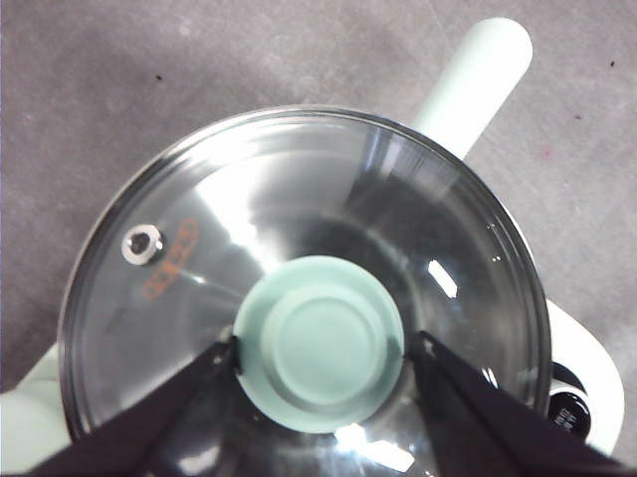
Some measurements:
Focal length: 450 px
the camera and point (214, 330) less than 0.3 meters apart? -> Yep
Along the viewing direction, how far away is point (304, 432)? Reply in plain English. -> Approximately 0.131 meters.
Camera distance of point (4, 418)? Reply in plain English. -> Depth: 0.191 meters.
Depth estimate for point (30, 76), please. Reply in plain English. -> That's 0.297 meters.
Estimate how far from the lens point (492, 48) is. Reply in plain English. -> Its depth is about 0.193 meters.
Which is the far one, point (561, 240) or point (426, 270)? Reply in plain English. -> It's point (561, 240).
